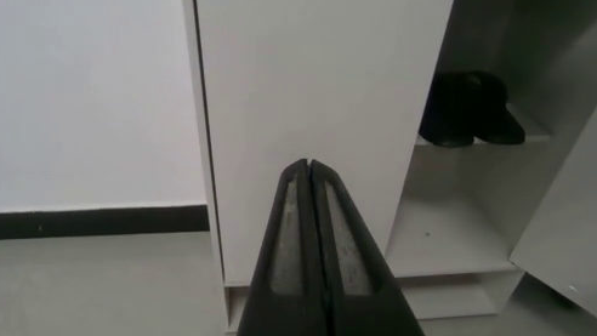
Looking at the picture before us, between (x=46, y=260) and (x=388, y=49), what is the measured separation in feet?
2.634

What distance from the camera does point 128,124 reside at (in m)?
0.740

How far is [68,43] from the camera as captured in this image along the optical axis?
0.645 m

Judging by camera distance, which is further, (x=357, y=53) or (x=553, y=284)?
(x=553, y=284)

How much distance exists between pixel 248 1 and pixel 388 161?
25.5cm

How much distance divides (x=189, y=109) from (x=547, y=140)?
598mm

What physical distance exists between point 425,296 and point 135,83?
669mm

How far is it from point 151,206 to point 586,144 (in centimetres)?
77.5

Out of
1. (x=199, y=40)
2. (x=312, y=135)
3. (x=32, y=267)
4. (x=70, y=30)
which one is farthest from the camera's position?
(x=32, y=267)

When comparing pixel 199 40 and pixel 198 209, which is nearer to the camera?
pixel 199 40

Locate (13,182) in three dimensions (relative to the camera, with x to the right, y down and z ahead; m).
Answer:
(-0.584, 0.029, 0.776)

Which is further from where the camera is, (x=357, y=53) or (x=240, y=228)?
(x=240, y=228)

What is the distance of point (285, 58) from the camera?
0.400 m

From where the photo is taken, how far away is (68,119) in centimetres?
71.8

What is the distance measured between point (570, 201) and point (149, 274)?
748mm

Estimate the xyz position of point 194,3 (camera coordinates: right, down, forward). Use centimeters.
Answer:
(-9.2, -14.6, 35.4)

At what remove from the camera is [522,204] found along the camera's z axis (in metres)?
0.688

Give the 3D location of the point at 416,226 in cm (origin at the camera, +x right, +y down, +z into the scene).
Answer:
(22.1, 11.0, 75.2)

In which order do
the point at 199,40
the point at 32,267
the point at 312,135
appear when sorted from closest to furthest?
1. the point at 199,40
2. the point at 312,135
3. the point at 32,267

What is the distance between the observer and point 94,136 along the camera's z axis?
29.29 inches

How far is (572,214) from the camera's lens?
1.933 feet

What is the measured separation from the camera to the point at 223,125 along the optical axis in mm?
428

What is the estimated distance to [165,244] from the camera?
2.798 feet
